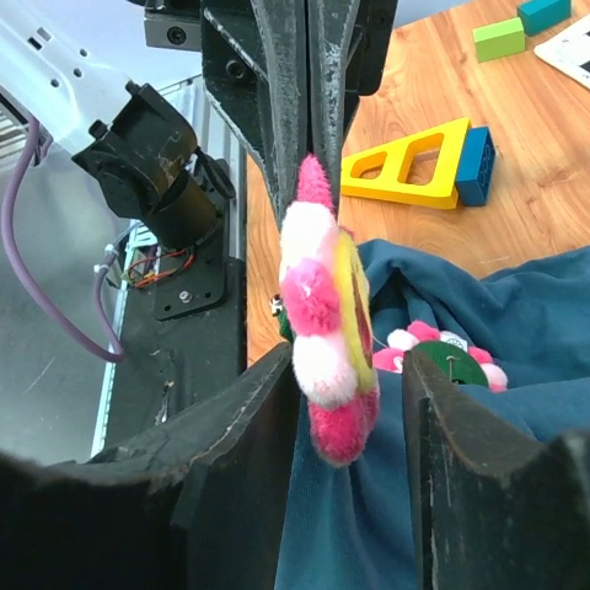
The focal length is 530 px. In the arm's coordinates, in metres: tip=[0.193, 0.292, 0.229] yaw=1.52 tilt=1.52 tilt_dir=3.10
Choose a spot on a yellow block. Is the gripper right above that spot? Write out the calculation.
Yellow block: pixel (389, 159)
Going straight down, the gripper lands at: (349, 355)
Offset right in the picture: about -0.025 m (measured in the arm's xy plane; from this camera angle, the point appears right of the landing spot)
Offset up in the picture: about 0.310 m
Picture right, in the arm's axes = (cos(yaw), sin(yaw)) = (cos(1.52), sin(1.52)) = (0.051, 0.999)
Picture up, in the arm's axes = (-sin(yaw), cos(yaw)) = (-0.999, 0.051)
Move = offset right * picture right + offset up * picture up = -0.025 * (0.051, 0.999) + 0.310 * (-0.999, 0.051) = (-0.311, -0.009) m
Target = tip + move = (0.193, 0.292) + (-0.311, -0.009) = (-0.118, 0.283) m
Length of the move = sqrt((-0.311)^2 + (-0.009)^2) = 0.311 m
Lined up (within 0.02 m)? 0.311 >= 0.02, so no
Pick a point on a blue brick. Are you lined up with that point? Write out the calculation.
Blue brick: pixel (478, 150)
Going straight down, the gripper lands at: (349, 355)
Offset right in the picture: about 0.055 m
Offset up in the picture: about 0.285 m
Picture right, in the arm's axes = (cos(yaw), sin(yaw)) = (cos(1.52), sin(1.52)) = (0.051, 0.999)
Picture up, in the arm's axes = (-sin(yaw), cos(yaw)) = (-0.999, 0.051)
Move = offset right * picture right + offset up * picture up = 0.055 * (0.051, 0.999) + 0.285 * (-0.999, 0.051) = (-0.282, 0.069) m
Target = tip + move = (0.193, 0.292) + (-0.282, 0.069) = (-0.089, 0.361) m
Length of the move = sqrt((-0.282)^2 + 0.069^2) = 0.290 m
Lined up (within 0.02 m)? 0.290 >= 0.02, so no
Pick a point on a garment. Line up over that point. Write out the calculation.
Garment: pixel (569, 320)
Going straight down, the gripper lands at: (349, 355)
Offset right in the picture: about 0.090 m
Offset up in the picture: about 0.112 m
Picture right, in the arm's axes = (cos(yaw), sin(yaw)) = (cos(1.52), sin(1.52)) = (0.051, 0.999)
Picture up, in the arm's axes = (-sin(yaw), cos(yaw)) = (-0.999, 0.051)
Move = offset right * picture right + offset up * picture up = 0.090 * (0.051, 0.999) + 0.112 * (-0.999, 0.051) = (-0.107, 0.096) m
Target = tip + move = (0.193, 0.292) + (-0.107, 0.096) = (0.086, 0.388) m
Length of the move = sqrt((-0.107)^2 + 0.096^2) = 0.144 m
Lined up before moving (within 0.02 m)? 0.144 >= 0.02, so no
